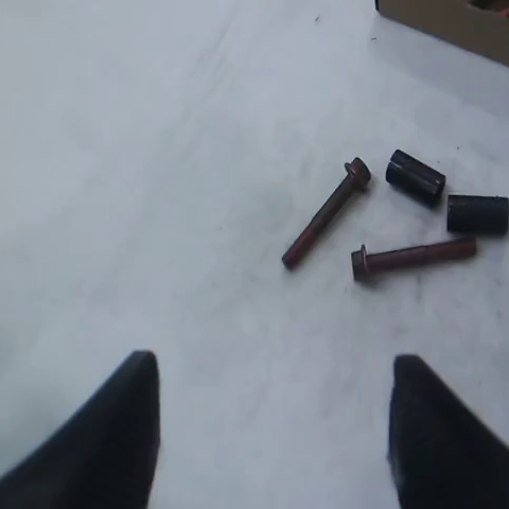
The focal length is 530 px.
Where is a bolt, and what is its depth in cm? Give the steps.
Pixel: (357, 177)
Opposite edges: (293, 268), (363, 163)
Apparent size = √((363 − 293)² + (268 − 163)²) = 126 px
True size ≈ 7.5 cm
Depth = focal length × true size ÷ apparent size = 530 × 7.5 ÷ 126 = 31.5 cm
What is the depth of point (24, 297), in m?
0.370
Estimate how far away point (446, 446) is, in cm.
9.1
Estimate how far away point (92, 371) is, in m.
0.337
